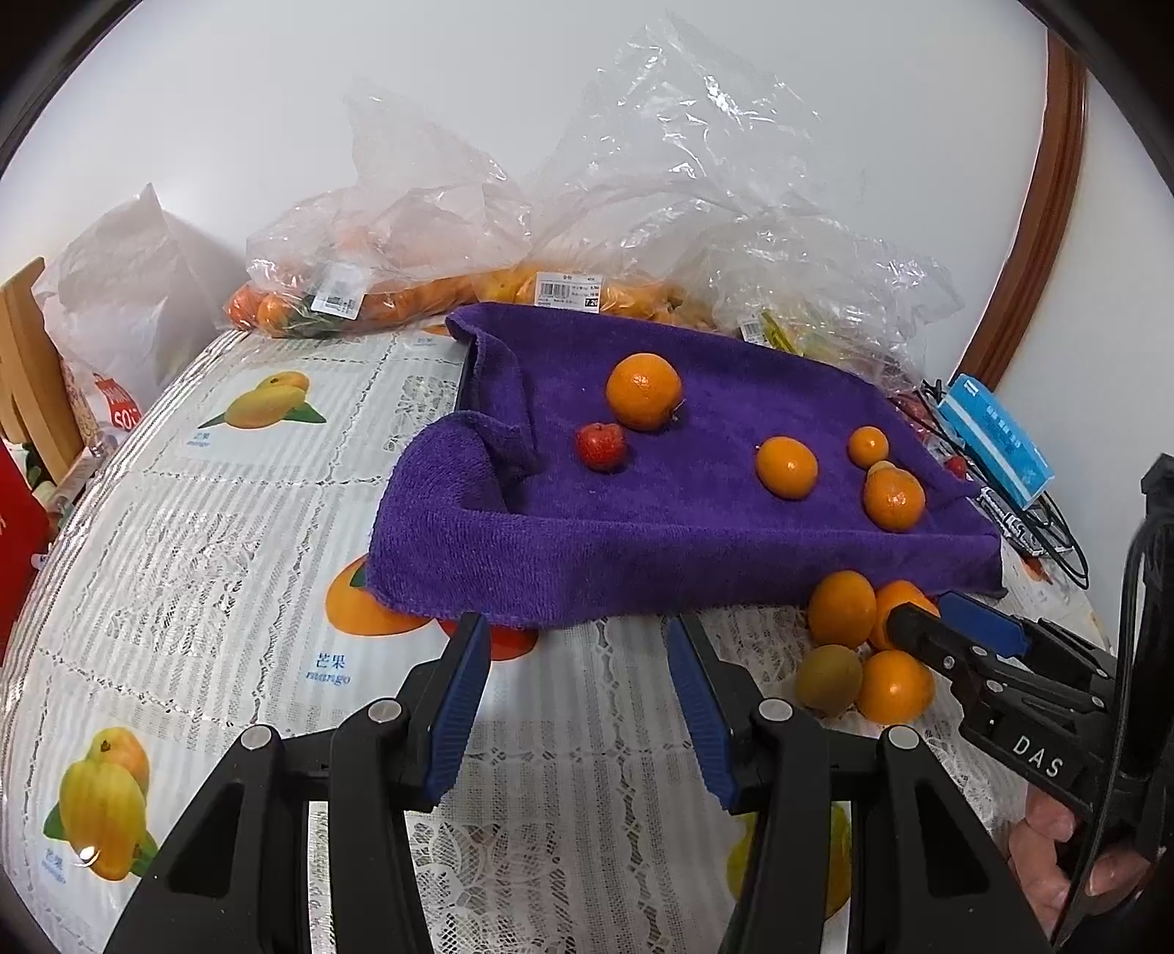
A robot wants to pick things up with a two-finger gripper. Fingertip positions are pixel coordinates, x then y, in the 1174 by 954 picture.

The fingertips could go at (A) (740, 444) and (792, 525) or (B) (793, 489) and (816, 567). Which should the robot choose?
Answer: A

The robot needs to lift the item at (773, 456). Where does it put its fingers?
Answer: [[740, 456], [817, 504]]

